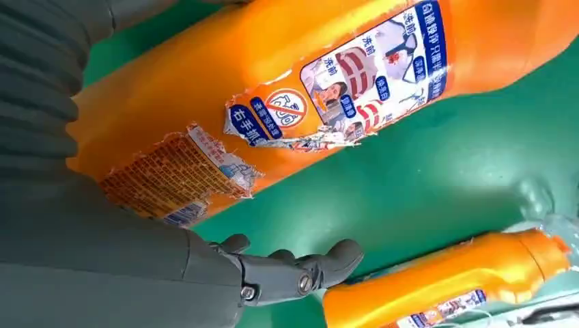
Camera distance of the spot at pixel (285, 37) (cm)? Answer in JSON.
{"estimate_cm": 10.3}
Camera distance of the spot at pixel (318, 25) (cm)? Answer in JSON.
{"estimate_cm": 10.1}
